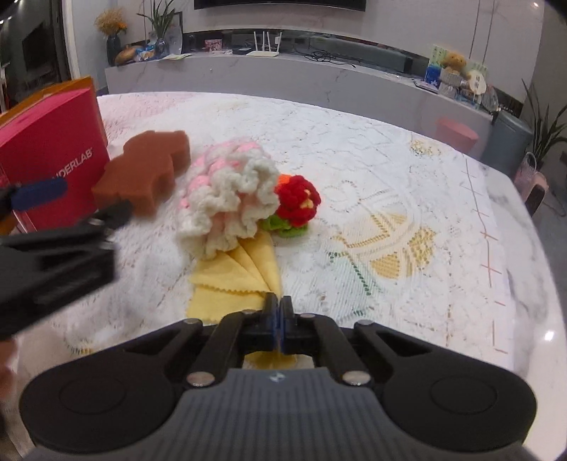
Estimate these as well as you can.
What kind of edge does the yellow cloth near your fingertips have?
It has a zigzag edge.

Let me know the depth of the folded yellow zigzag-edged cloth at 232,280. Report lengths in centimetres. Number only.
18

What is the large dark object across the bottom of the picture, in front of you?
It is a black gripper with two rounded parts and slim fingers meeting in the middle.

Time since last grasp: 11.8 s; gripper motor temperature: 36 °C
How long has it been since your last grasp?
It has been 11.8 seconds since my last grasp.

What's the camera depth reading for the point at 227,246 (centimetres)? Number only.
19

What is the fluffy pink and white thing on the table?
It looks like a soft, bumpy knitted or crocheted item.

